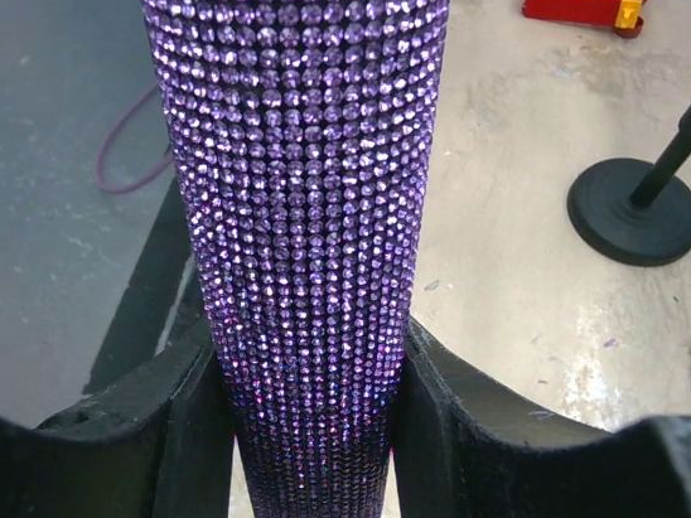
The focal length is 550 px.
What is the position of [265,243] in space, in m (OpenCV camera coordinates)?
(-0.011, -0.002, 0.077)

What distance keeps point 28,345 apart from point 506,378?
377mm

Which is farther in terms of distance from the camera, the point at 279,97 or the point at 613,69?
the point at 613,69

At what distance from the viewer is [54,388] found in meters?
0.41

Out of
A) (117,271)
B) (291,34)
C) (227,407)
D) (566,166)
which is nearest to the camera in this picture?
(291,34)

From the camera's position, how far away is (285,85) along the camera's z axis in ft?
0.21

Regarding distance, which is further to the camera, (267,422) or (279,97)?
(267,422)

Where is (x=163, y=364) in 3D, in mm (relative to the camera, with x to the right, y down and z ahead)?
(-33, 19, 97)

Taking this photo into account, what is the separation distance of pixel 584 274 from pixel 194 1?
0.47m

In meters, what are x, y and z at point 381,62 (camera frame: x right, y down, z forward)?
(0.004, -0.023, 0.065)

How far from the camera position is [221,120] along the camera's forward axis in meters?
0.07

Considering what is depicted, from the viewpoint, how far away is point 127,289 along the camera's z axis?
1.485ft

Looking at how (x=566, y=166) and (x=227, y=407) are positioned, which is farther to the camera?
(x=566, y=166)

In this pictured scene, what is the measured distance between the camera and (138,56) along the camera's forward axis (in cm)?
60.0

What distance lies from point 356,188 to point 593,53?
63.8cm

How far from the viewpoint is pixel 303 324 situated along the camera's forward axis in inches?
3.38

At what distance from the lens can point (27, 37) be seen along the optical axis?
2.019ft

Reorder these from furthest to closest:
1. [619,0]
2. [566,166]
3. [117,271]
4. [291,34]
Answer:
[619,0]
[566,166]
[117,271]
[291,34]

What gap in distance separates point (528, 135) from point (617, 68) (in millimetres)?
146

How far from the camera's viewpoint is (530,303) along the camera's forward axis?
1.497 ft

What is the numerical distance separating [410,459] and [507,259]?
463 millimetres

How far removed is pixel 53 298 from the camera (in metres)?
0.45
